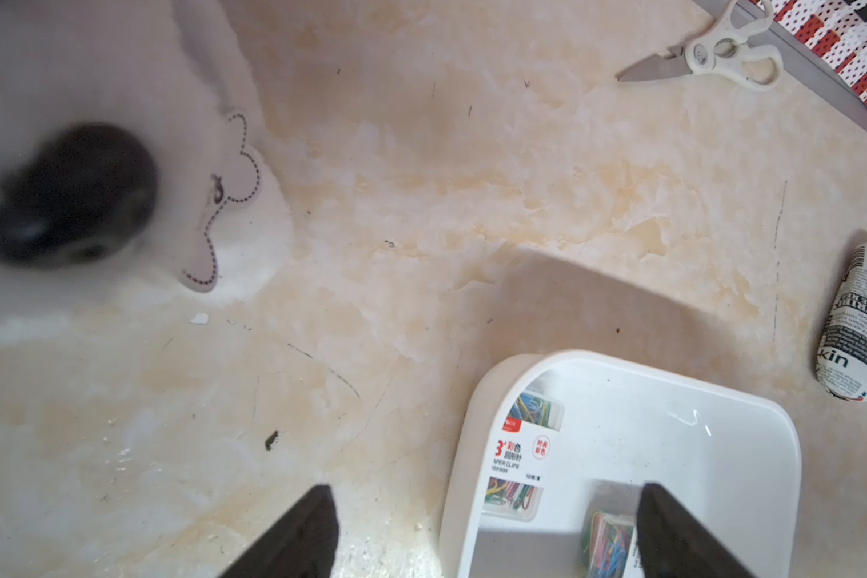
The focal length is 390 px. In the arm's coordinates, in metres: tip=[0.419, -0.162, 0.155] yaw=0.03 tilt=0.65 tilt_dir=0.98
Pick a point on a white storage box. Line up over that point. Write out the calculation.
White storage box: pixel (651, 425)
Spot straight below the gripper: (386, 391)
Error right in the image: about 0.198 m
Error up in the image: about -0.040 m
Image right, in the arm's axes = (cos(yaw), sin(yaw)) = (cos(0.03), sin(0.03)) = (1.000, 0.030)
Image up, in the arm's axes = (-sin(yaw), cos(yaw)) = (-0.030, 1.000)
Move = error right * image right + error up * image up = 0.198 * (1.000, 0.030) + (-0.040) * (-0.030, 1.000) = (0.199, -0.034) m
New position = tip + move = (0.419, -0.162) + (0.199, -0.034) = (0.618, -0.196) m
Distance to move = sqrt(0.199^2 + (-0.034)^2) = 0.202 m
Lined up already (within 0.02 m)? 0.202 >= 0.02, so no
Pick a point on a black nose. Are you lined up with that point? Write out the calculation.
Black nose: pixel (76, 201)
Spot straight below the gripper: (386, 391)
Error right in the image: about -0.067 m
Error up in the image: about 0.059 m
Image right, in the arm's axes = (cos(yaw), sin(yaw)) = (cos(0.03), sin(0.03)) = (1.000, 0.030)
Image up, in the arm's axes = (-sin(yaw), cos(yaw)) = (-0.030, 1.000)
Move = error right * image right + error up * image up = -0.067 * (1.000, 0.030) + 0.059 * (-0.030, 1.000) = (-0.069, 0.057) m
New position = tip + move = (0.419, -0.162) + (-0.069, 0.057) = (0.350, -0.105) m
Distance to move = sqrt((-0.069)^2 + 0.057^2) = 0.089 m
Lined up (within 0.02 m)? 0.089 >= 0.02, so no
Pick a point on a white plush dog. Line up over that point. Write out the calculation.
White plush dog: pixel (91, 80)
Spot straight below the gripper: (386, 391)
Error right in the image: about -0.065 m
Error up in the image: about 0.074 m
Image right, in the arm's axes = (cos(yaw), sin(yaw)) = (cos(0.03), sin(0.03)) = (1.000, 0.030)
Image up, in the arm's axes = (-sin(yaw), cos(yaw)) = (-0.030, 1.000)
Move = error right * image right + error up * image up = -0.065 * (1.000, 0.030) + 0.074 * (-0.030, 1.000) = (-0.067, 0.072) m
New position = tip + move = (0.419, -0.162) + (-0.067, 0.072) = (0.352, -0.090) m
Distance to move = sqrt((-0.067)^2 + 0.072^2) = 0.098 m
Lined up already (within 0.02 m)? 0.098 >= 0.02, so no
